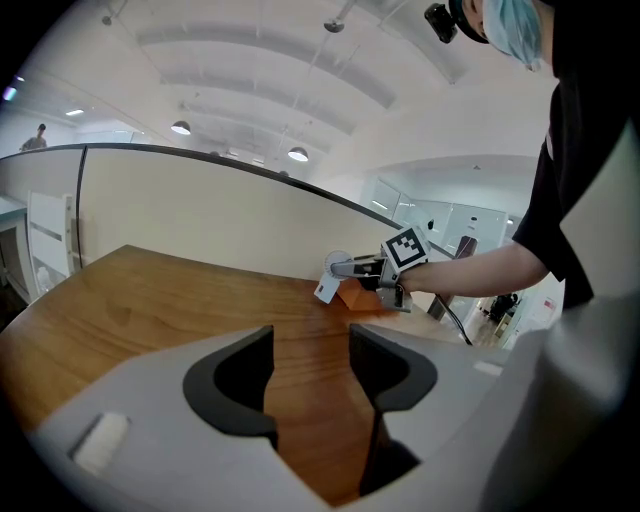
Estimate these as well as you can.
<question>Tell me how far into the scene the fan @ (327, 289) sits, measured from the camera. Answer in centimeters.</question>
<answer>35.9 cm.</answer>
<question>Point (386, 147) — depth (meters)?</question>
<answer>Around 2.394 m.</answer>
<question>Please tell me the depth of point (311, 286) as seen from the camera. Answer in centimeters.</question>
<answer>43.6 cm from the camera.</answer>
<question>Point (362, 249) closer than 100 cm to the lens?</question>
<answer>yes</answer>
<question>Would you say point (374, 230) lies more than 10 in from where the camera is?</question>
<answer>yes</answer>
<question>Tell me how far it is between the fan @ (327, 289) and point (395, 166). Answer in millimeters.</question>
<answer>roughly 2871 mm</answer>
